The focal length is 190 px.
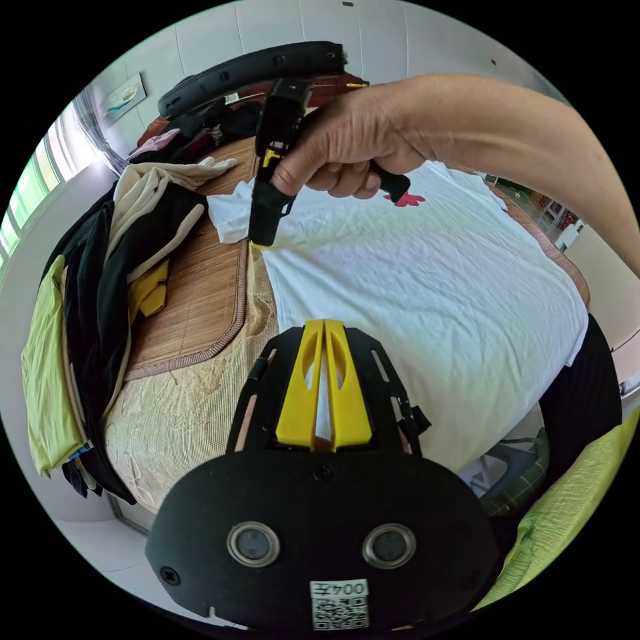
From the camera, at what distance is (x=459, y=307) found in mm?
201

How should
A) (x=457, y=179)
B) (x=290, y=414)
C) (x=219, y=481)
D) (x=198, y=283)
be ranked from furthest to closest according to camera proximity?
1. (x=457, y=179)
2. (x=198, y=283)
3. (x=290, y=414)
4. (x=219, y=481)

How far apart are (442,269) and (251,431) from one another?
0.995ft

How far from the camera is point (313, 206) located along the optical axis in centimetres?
33.7

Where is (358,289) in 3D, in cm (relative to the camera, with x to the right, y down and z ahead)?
(4.5, -4.6, 23.4)

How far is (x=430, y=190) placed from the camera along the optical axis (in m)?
0.370

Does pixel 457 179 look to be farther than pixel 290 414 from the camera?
Yes

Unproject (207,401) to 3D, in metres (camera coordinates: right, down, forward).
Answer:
(-0.118, 0.077, 0.163)

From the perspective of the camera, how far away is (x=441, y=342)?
17.7 cm

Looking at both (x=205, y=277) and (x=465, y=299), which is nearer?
(x=465, y=299)

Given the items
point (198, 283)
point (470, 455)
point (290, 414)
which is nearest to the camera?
point (290, 414)

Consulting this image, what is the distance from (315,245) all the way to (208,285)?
0.187 metres

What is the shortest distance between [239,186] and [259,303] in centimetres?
38.3

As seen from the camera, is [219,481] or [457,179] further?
[457,179]

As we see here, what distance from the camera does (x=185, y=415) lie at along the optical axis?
15.4 cm

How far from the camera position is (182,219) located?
0.312 meters

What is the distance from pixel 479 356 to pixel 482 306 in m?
0.083

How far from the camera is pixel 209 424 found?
0.484ft

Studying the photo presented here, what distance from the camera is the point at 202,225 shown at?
0.364 m

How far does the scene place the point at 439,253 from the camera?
0.263 meters

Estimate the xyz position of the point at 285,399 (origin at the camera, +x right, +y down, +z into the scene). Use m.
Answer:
(-0.015, 0.030, 0.073)

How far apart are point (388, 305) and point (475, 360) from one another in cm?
11.8

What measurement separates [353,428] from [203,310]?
0.271m
